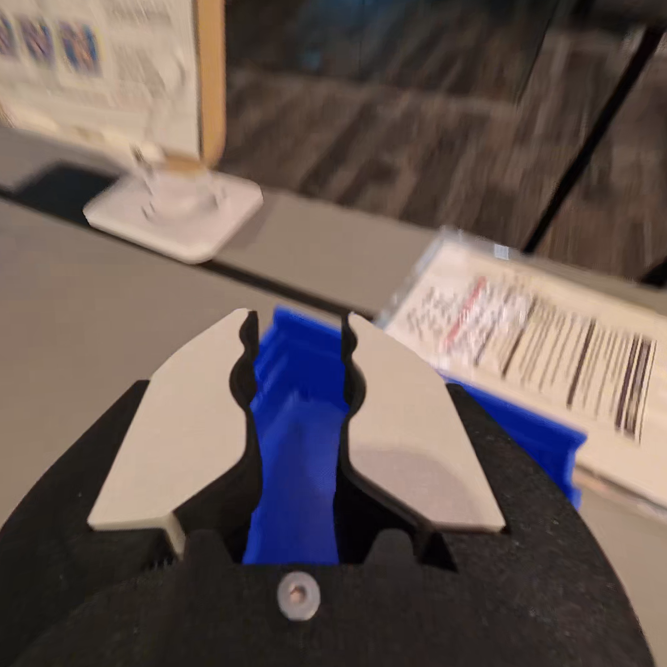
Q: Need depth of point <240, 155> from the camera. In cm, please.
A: About 203.1 cm from the camera.
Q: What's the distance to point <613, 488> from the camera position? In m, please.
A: Roughly 0.301 m.
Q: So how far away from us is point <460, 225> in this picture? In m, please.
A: Roughly 1.656 m.
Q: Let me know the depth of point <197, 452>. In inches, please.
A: Looks like 2.7 in.
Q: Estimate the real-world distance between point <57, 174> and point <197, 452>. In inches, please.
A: My estimate is 28.3 in.
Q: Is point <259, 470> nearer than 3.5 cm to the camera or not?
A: No.
